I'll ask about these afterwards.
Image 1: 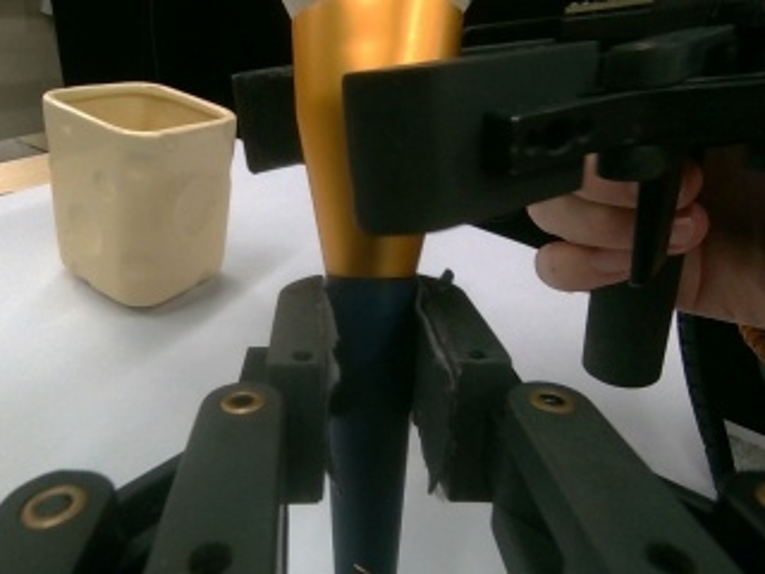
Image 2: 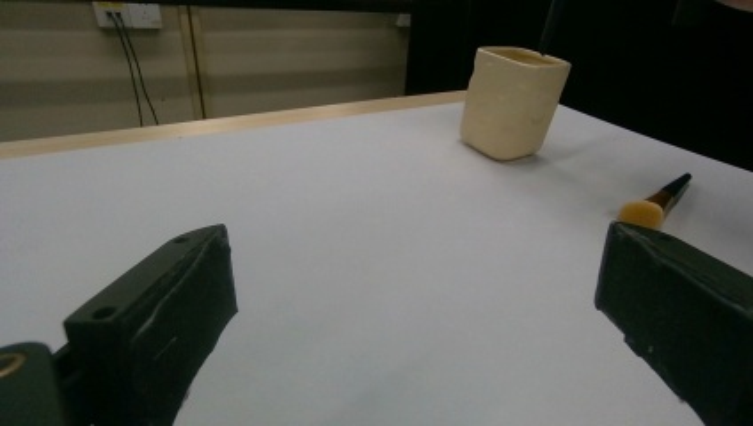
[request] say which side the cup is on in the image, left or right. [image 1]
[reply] left
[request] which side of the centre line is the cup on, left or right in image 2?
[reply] right
